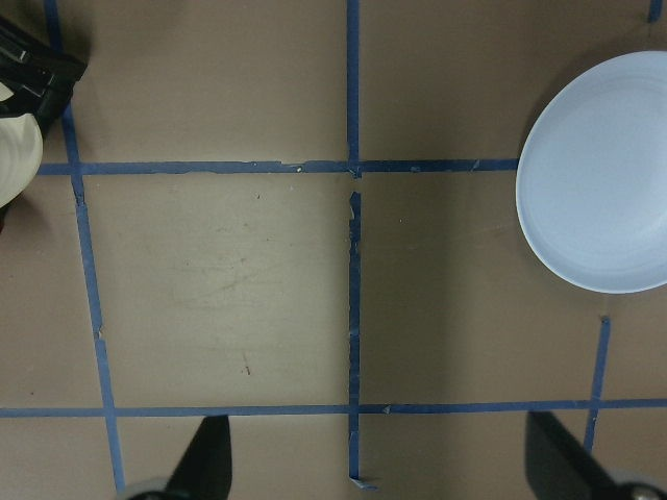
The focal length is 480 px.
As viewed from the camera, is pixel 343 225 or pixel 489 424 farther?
pixel 489 424

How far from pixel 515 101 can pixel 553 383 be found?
10.86 inches

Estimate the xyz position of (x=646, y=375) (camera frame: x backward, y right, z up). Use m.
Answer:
(-0.480, 0.309, -0.123)

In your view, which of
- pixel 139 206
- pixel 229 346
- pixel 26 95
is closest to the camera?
pixel 26 95

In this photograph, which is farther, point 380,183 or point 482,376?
point 482,376

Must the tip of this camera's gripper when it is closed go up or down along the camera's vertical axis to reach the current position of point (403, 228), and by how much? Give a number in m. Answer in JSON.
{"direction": "up", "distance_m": 0.079}

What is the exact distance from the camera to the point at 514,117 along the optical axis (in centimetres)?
41.3

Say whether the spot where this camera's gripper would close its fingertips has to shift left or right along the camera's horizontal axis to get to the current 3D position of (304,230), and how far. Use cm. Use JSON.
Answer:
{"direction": "left", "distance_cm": 4.1}

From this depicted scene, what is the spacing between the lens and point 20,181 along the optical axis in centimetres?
35.4

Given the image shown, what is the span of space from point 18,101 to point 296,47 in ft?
0.720

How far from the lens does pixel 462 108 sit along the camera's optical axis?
410 mm

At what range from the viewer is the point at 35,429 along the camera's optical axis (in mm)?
485

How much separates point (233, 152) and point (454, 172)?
0.193 metres

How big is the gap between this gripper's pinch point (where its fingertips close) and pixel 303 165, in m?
0.295

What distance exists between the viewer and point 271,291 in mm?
450

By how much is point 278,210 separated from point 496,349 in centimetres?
24.8

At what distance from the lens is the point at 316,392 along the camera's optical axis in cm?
47.9

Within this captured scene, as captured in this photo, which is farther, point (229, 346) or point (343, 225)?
point (229, 346)

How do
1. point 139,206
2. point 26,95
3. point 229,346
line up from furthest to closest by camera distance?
point 229,346, point 139,206, point 26,95

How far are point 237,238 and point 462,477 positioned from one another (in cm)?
34.2

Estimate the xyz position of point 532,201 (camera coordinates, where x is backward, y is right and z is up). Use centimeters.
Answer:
(-42.5, 17.2, 4.4)

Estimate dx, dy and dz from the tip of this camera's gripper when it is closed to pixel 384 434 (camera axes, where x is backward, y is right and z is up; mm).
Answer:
(-332, 36, -129)

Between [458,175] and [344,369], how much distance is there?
213 millimetres

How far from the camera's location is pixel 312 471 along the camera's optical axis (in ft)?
1.650

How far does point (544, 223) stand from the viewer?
430 mm

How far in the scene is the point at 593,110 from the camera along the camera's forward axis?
16.05 inches

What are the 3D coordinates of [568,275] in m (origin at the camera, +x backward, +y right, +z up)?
(-0.426, 0.205, -0.021)
